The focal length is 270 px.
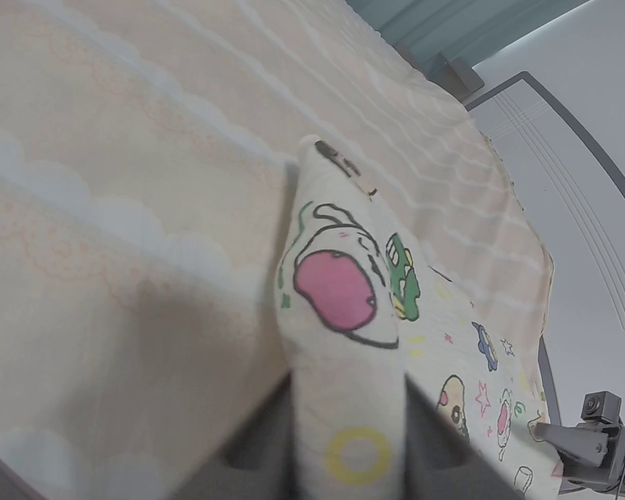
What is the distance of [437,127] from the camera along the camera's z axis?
0.471 meters

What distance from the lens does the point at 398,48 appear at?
112.4 centimetres

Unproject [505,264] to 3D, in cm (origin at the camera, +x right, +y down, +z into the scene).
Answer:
(29.4, 2.7, 34.8)

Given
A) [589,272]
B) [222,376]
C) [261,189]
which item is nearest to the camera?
[222,376]

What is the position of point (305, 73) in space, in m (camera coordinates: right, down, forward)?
(-0.010, -0.164, 0.220)

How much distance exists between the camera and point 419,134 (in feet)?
1.325

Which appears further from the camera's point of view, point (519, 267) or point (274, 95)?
point (519, 267)

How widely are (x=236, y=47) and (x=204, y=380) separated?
0.208m

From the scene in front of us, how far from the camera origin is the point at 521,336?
32.8cm

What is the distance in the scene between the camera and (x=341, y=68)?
0.977ft

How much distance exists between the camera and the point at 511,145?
2.618 ft

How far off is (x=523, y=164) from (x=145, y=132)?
1.066m

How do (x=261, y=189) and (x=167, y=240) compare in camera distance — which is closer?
(x=167, y=240)

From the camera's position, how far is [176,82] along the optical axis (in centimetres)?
11.8

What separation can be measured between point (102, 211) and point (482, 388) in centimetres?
21.6

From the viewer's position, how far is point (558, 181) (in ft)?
2.067

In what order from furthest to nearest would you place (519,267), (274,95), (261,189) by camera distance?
(519,267)
(274,95)
(261,189)

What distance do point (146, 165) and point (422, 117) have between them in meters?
0.508

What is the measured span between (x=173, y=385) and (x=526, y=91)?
138.7cm

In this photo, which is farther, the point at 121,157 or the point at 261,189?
the point at 261,189

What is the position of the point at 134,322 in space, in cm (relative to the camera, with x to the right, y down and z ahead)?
(-5.6, 2.3, 7.5)

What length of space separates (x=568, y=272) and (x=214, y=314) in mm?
869

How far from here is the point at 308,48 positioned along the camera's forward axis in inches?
9.89
